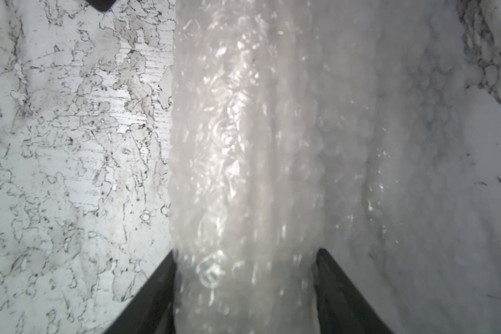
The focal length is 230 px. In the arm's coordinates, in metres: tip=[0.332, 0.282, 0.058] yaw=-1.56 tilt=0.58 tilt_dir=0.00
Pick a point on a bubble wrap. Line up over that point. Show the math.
Bubble wrap: pixel (247, 219)
Spot straight below the gripper: (250, 266)
Gap right in the image ≈ -0.002 m
Gap up in the image ≈ 0.022 m
Image right, in the arm's axes = (cos(yaw), sin(yaw)) = (cos(-1.56), sin(-1.56)) = (0.011, -1.000)
Image up, in the arm's axes = (-sin(yaw), cos(yaw)) = (1.000, 0.011)
Move = gap right · image right + gap up · image up = -0.002 · (0.011, -1.000) + 0.022 · (1.000, 0.011) = (0.022, 0.002) m
Target = tip + move = (0.332, 0.282) + (0.022, 0.002) = (0.354, 0.284) m
Length of the move = √(0.022² + 0.002²) = 0.022 m
Lined up before moving (within 0.02 m)? 0.022 ≥ 0.02, so no
